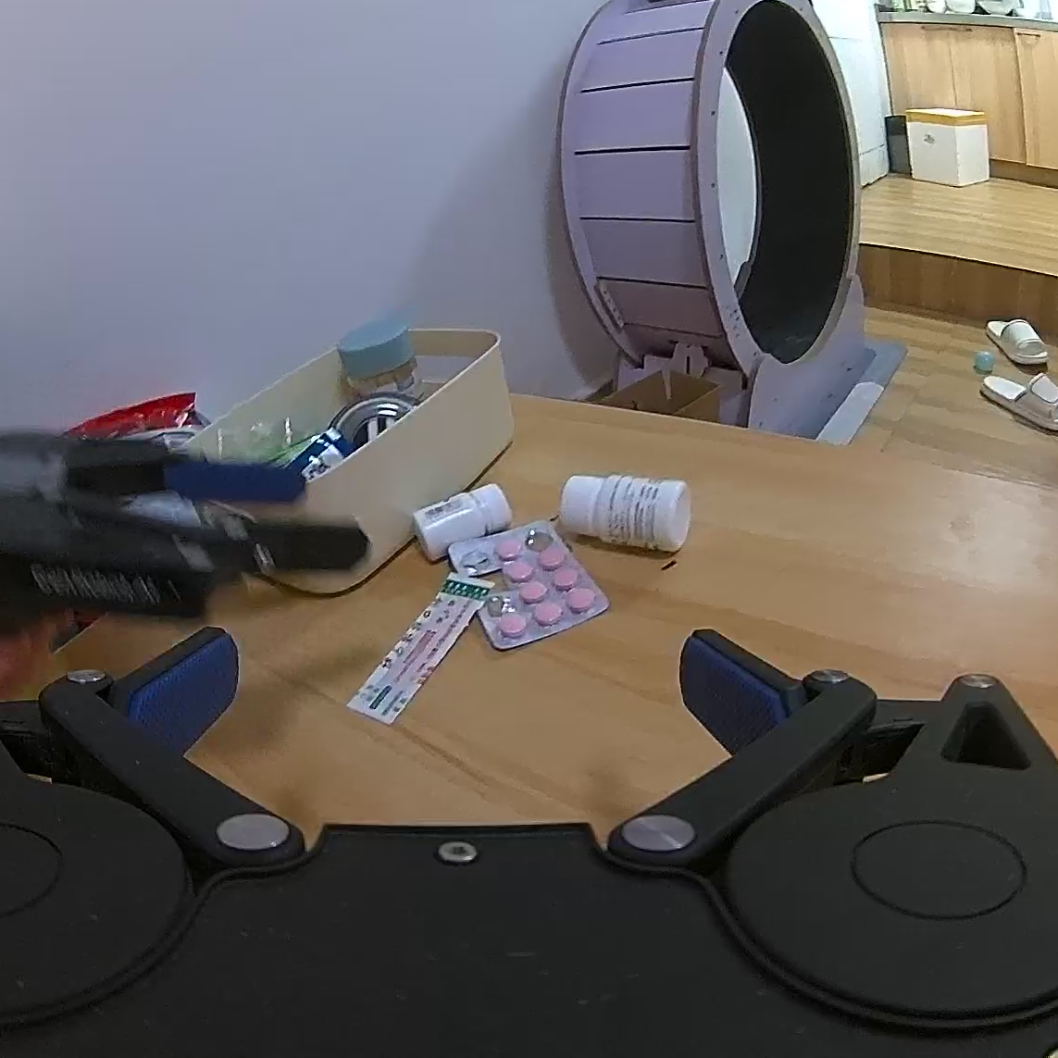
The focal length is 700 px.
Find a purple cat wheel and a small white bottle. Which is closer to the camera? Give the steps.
Purple cat wheel: pixel (705, 207), depth: about 92.7 cm
Small white bottle: pixel (464, 516), depth: about 35.3 cm
Comparison: 35.3 < 92.7
Closer to the camera: small white bottle
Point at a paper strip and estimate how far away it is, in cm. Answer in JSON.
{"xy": [421, 659], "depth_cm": 30.0}
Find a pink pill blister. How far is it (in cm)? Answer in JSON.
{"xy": [534, 579], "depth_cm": 32.8}
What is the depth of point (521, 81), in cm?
112.2
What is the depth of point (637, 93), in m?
0.95
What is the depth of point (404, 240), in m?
1.07
